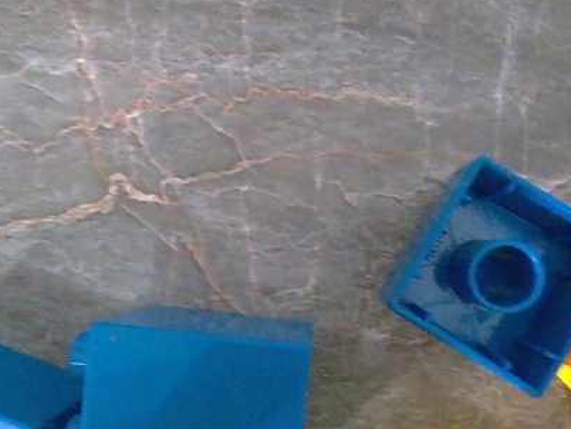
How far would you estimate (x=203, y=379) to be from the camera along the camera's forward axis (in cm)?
9.1

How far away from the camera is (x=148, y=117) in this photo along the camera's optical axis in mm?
128

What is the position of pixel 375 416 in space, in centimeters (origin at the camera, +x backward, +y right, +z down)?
(-12.0, 2.0, 4.5)

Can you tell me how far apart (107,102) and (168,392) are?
0.229 feet

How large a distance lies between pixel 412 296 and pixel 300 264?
2.5 centimetres

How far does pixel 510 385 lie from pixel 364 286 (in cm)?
3.8

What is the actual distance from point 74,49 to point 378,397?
0.344ft

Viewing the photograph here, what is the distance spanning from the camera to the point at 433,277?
0.114m

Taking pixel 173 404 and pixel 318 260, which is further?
pixel 318 260

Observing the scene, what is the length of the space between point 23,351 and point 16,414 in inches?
1.31

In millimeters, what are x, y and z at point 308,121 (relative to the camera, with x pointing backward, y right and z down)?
(-125, 5, -20)

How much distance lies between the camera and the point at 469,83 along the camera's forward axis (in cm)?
12.4

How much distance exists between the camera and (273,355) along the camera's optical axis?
0.299 feet

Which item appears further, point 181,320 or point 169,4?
point 169,4

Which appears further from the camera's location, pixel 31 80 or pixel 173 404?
pixel 31 80

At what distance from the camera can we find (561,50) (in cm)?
12.3

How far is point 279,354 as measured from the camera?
0.298ft

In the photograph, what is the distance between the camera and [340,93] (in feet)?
0.411

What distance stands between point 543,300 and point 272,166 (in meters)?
0.062

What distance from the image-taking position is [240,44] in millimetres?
127

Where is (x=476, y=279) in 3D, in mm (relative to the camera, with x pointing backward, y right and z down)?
(-105, 36, 12)
